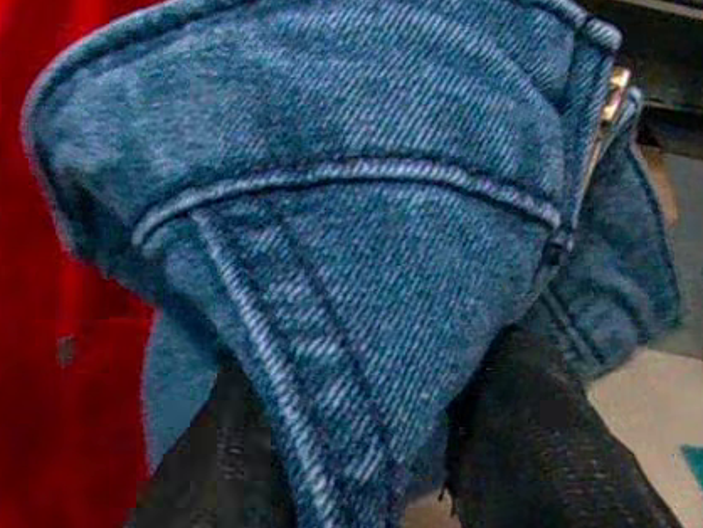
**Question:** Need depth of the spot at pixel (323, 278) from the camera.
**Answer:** About 71 mm from the camera.

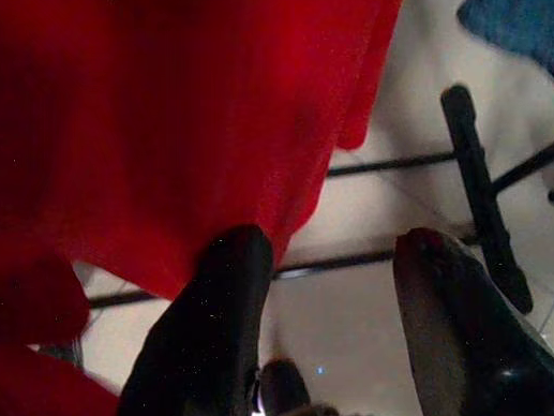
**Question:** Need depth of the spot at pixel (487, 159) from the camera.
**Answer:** About 685 mm from the camera.

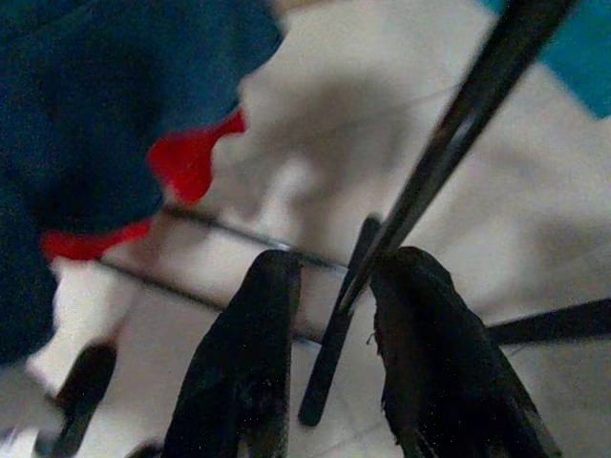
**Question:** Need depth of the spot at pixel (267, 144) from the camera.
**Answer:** About 820 mm from the camera.

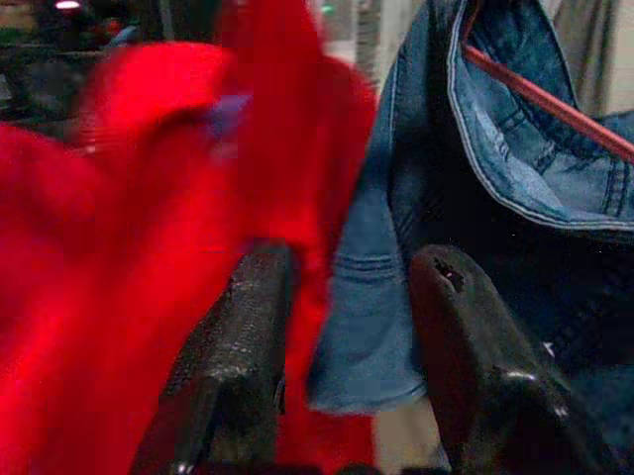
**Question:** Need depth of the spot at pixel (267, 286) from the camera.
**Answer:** About 74 mm from the camera.

